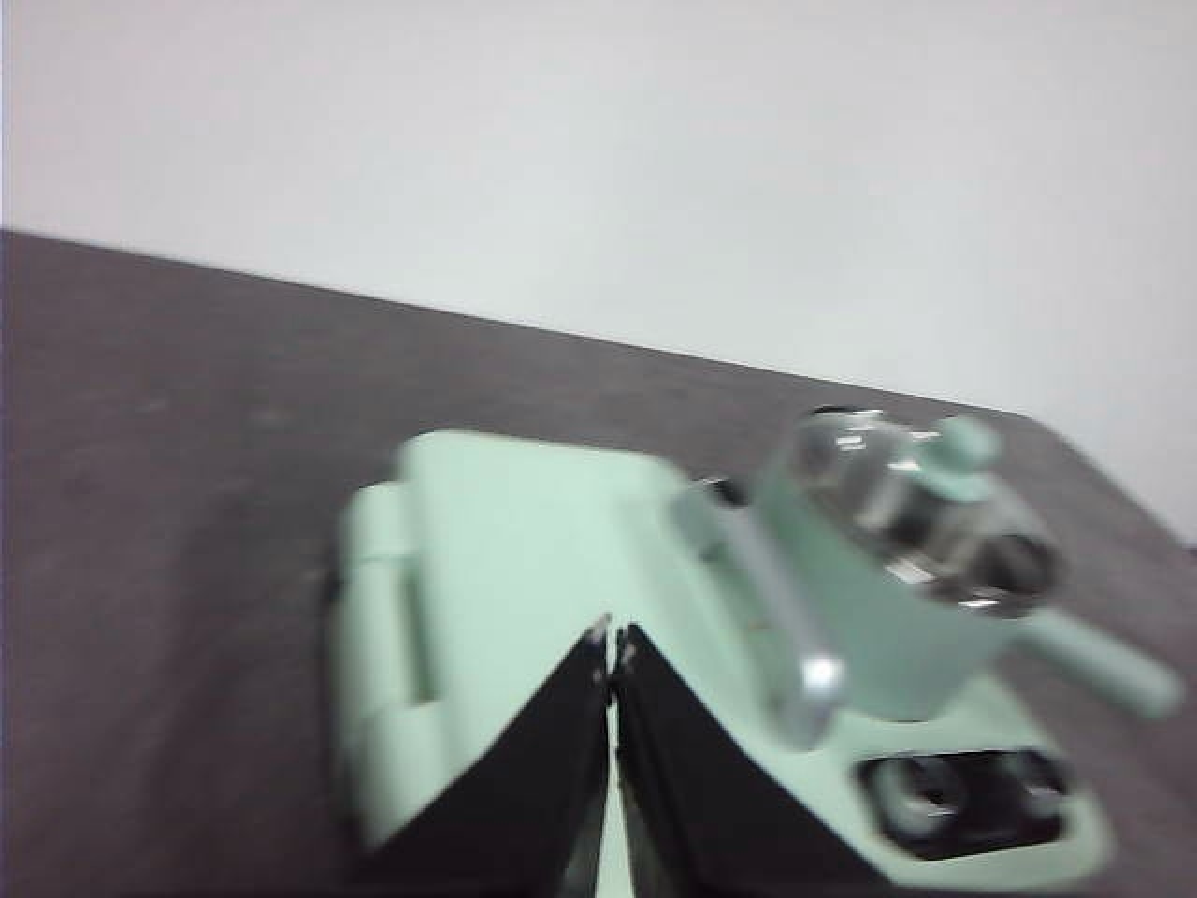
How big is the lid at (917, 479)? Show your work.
Real size ≈ 14.8 cm
Edges: (834, 407), (1046, 592)
Size in pixels = √((1046 - 834)² + (592 - 407)²) = 281 px
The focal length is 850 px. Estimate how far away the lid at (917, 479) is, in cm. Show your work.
Distance from the camera = focal length × real size / size in pixels = 850 × 14.8 / 281 = 44.8 cm
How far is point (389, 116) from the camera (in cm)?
64.6
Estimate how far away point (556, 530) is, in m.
0.408
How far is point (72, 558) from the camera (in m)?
0.404
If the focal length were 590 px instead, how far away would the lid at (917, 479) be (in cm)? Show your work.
Distance from the camera = focal length × real size / size in pixels = 590 × 14.8 / 281 = 31.1 cm
